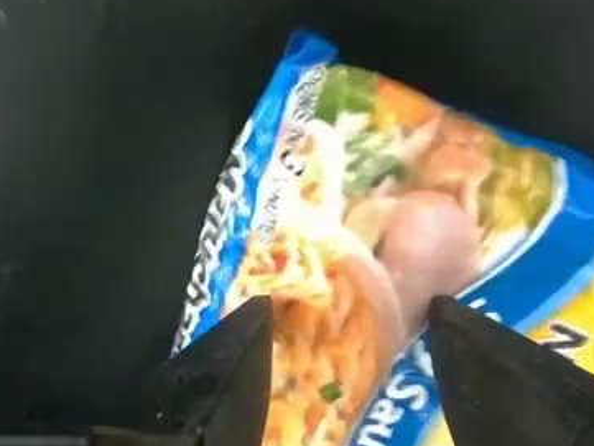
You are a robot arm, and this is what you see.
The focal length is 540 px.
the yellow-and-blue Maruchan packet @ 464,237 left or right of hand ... Right.
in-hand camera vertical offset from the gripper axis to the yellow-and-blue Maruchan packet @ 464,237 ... Up: 1.7 centimeters.
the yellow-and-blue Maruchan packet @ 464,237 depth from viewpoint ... 10.6 centimeters.
